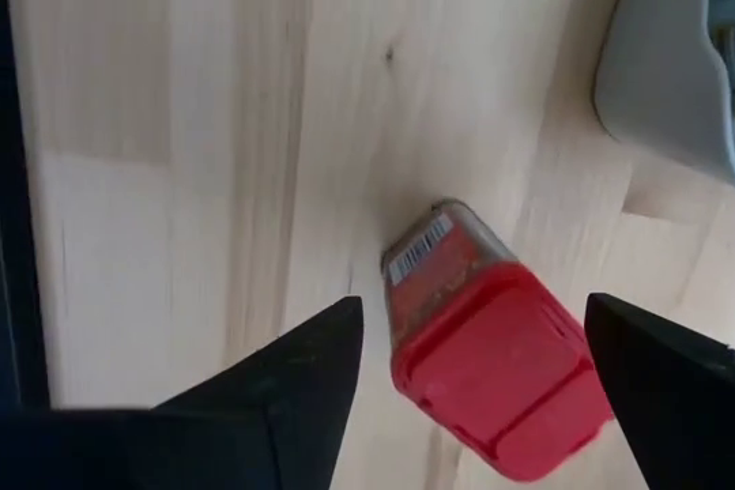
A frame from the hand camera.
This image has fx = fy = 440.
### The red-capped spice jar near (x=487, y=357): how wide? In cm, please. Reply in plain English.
The real width of the red-capped spice jar near (x=487, y=357) is roughly 4.7 centimeters.

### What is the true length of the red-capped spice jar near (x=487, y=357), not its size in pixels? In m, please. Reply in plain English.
At its longest, the red-capped spice jar near (x=487, y=357) measures roughly 0.098 meters.

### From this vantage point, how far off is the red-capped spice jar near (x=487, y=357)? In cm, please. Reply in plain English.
The range from the camera to the red-capped spice jar near (x=487, y=357) is 11.7 centimeters.

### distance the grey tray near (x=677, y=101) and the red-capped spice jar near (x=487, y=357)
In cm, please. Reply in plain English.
The grey tray near (x=677, y=101) and the red-capped spice jar near (x=487, y=357) sit about 8.9 centimeters from each other.

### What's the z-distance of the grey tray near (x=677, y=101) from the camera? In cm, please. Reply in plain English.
Looking through the camera, the grey tray near (x=677, y=101) is about 12.4 centimeters away.

